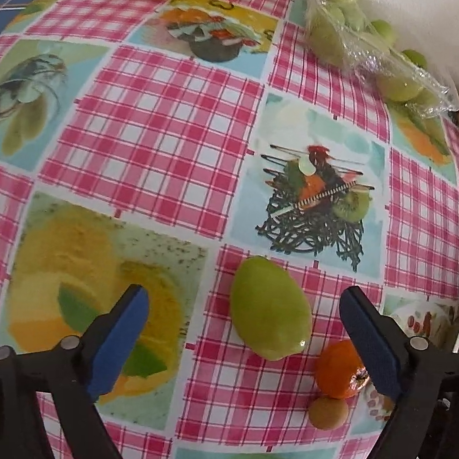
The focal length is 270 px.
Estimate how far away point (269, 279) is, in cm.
12.4
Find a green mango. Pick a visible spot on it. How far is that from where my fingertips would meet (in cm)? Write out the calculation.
Where the fingertips would meet: at (242, 282), depth ≈ 13.1 cm
Green mango: at (269, 309), depth ≈ 11.7 cm
Ahead = object depth − fingertip depth = 11.7 − 13.1 = -1.4 cm
Right of the fingertips ≈ 1.2 cm
Down from the fingertips ≈ 1.0 cm
Straight-line distance = √(ahead² + right² + down²) = √((-1.4)² + 1.2² + 1.0²) = 2.1 cm
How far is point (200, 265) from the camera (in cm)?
14.7
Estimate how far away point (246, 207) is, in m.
0.16
